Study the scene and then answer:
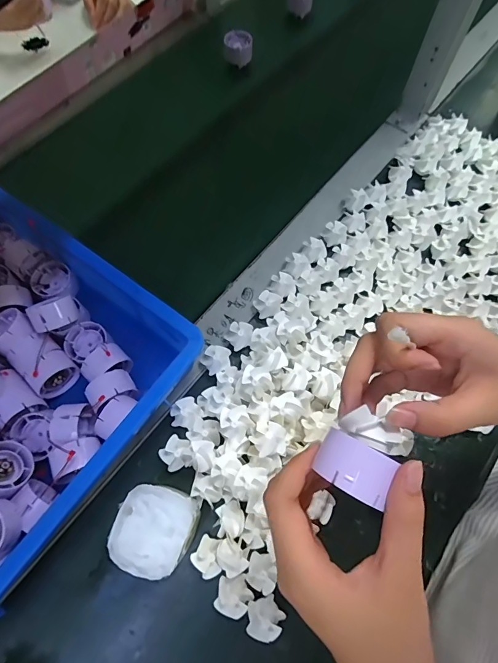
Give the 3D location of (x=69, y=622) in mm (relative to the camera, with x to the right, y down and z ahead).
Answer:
(-163, 265, 335)

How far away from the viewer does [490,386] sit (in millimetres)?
210

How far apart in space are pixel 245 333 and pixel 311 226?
184 millimetres

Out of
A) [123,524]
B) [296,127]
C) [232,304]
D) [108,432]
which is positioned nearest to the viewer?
[123,524]

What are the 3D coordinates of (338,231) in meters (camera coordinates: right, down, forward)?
(0.115, -0.129, 0.471)

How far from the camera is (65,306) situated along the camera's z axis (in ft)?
1.275

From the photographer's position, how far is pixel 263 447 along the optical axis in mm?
339

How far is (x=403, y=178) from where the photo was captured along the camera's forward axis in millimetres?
505

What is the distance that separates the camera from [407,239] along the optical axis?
18.50 inches

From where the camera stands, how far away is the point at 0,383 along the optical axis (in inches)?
14.37

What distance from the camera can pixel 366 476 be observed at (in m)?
0.191

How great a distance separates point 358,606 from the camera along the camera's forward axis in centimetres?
18.8

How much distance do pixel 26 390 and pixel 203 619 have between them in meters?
0.276

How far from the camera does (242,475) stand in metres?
0.335

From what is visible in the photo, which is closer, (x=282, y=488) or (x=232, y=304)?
(x=282, y=488)

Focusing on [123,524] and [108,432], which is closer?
[123,524]

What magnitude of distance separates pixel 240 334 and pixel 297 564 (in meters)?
0.261

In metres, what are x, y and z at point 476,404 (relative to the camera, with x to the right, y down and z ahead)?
(0.128, 0.041, 0.207)

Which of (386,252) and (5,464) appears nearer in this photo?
(5,464)

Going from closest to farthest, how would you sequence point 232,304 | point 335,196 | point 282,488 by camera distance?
point 282,488, point 232,304, point 335,196

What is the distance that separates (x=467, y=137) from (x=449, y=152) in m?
0.037

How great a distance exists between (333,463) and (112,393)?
24.4cm

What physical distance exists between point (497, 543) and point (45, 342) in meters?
0.479
